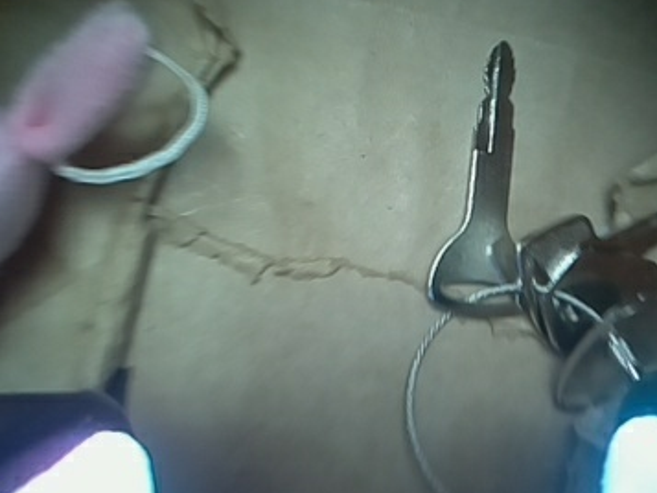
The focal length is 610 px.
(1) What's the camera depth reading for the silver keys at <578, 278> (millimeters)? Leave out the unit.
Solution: 127
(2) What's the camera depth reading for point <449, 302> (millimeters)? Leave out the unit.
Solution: 134
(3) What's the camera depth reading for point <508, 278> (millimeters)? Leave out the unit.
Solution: 134
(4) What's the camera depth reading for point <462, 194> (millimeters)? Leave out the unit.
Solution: 136
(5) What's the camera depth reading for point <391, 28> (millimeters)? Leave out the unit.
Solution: 136
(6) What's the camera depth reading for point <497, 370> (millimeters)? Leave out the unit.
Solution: 134
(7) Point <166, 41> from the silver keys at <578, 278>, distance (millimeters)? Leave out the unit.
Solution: 102
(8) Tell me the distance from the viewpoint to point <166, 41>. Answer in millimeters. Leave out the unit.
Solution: 129
